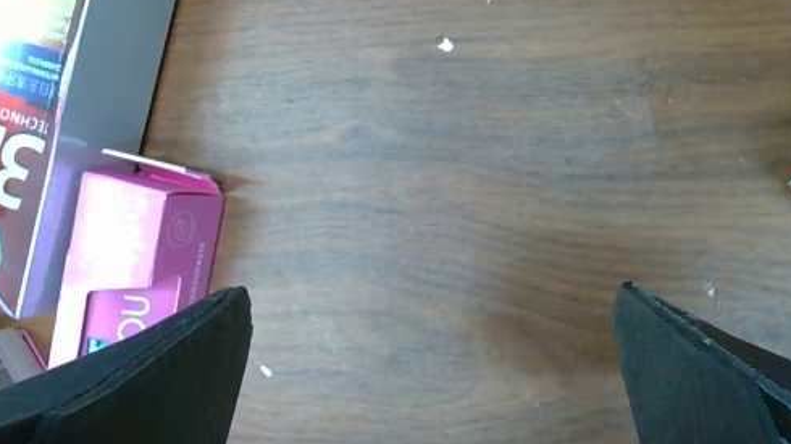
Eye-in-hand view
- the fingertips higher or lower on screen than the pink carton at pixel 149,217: Lower
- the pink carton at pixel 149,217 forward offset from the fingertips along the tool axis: 59 millimeters
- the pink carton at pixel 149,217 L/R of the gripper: Left
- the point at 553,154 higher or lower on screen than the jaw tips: Higher
